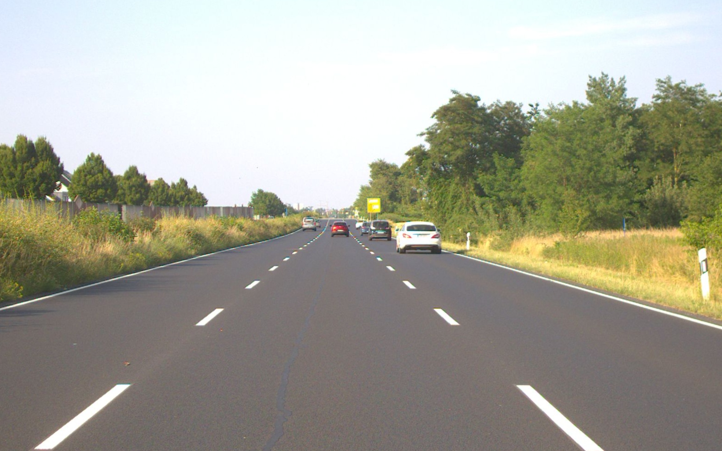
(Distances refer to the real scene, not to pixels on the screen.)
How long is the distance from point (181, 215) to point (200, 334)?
47.0m

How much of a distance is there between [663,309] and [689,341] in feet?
22.7

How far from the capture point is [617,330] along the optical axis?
70.5 feet

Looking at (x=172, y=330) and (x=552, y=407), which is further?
(x=172, y=330)

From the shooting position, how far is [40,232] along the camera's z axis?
32765 millimetres

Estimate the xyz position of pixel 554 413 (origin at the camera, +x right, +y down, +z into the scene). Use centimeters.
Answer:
(151, 147, 1240)

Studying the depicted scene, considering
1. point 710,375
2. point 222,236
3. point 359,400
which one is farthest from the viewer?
point 222,236

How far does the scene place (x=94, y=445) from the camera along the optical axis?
10.5 m

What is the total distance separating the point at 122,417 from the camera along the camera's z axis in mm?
12078

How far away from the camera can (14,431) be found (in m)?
11.3

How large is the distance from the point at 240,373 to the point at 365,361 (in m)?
1.94

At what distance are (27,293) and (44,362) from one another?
39.5 feet

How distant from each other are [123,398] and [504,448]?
4014 mm

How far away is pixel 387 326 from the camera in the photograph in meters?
21.7

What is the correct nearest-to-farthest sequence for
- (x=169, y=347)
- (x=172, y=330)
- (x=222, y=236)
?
1. (x=169, y=347)
2. (x=172, y=330)
3. (x=222, y=236)

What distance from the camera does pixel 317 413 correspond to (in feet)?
40.5

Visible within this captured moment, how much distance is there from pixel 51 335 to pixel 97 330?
121cm

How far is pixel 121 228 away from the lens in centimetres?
4701

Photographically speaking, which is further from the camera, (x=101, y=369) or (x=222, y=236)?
(x=222, y=236)

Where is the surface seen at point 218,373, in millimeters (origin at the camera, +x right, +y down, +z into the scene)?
(-1366, 1410, 15139)

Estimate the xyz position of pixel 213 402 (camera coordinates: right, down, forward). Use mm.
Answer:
(-1217, 1449, 13081)

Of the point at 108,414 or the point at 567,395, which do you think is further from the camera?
the point at 567,395

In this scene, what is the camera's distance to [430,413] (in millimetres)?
12329
